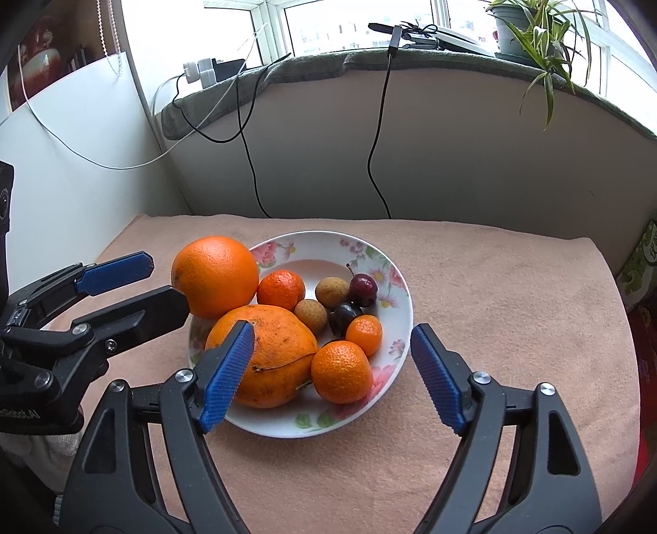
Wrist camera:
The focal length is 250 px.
pixel (179, 100) z distance from camera = 37 centimetres
estimated 3D distance, pixel (446, 210) to pixel (166, 231) = 48 centimetres
farther object (pixel (370, 231) | pixel (319, 188)) = pixel (319, 188)
less depth (pixel (327, 426) vs pixel (166, 231)) = pixel (327, 426)
pixel (380, 169) camera distance = 38 centimetres
pixel (446, 210) depth = 40 centimetres
